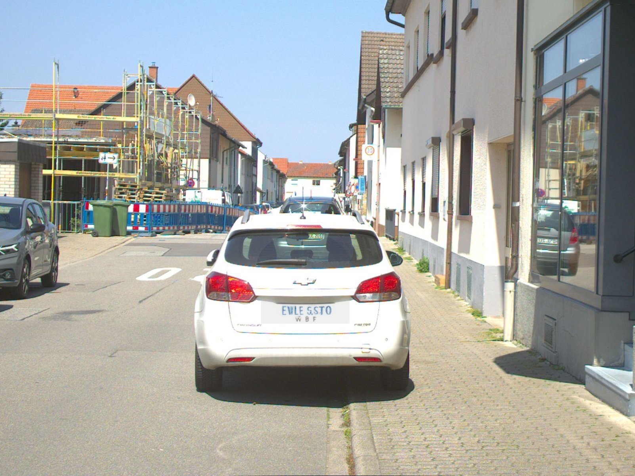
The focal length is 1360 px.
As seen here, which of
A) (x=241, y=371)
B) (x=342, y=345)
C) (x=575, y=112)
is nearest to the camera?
(x=342, y=345)

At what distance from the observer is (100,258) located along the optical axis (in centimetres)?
3286

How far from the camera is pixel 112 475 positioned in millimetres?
7892

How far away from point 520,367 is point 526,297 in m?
2.70

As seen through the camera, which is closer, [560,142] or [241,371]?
[241,371]

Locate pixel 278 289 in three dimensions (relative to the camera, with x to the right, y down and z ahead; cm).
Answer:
(-30, 40, 1050)

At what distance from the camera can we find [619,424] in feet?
31.0

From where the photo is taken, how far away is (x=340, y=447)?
9.14 meters

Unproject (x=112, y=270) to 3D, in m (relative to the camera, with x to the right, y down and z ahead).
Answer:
(-4.21, 0.66, 27.97)

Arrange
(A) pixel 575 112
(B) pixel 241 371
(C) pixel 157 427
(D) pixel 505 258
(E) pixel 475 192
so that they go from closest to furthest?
(C) pixel 157 427 < (B) pixel 241 371 < (A) pixel 575 112 < (D) pixel 505 258 < (E) pixel 475 192

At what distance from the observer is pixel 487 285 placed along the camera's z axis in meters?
19.7

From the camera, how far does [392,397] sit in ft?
37.0

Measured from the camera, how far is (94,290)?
22293 millimetres

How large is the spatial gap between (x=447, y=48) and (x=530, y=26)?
497 inches

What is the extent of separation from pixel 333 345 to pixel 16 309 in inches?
364

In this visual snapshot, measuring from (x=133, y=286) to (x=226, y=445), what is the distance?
14601mm

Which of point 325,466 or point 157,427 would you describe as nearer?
point 325,466

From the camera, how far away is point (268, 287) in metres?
10.6

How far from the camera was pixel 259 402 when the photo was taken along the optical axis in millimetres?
10949

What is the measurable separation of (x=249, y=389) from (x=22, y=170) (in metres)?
24.7

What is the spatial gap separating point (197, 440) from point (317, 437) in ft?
2.91

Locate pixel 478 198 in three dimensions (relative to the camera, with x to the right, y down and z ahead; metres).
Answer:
(2.61, -0.65, 22.11)

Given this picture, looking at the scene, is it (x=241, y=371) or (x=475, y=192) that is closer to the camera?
(x=241, y=371)
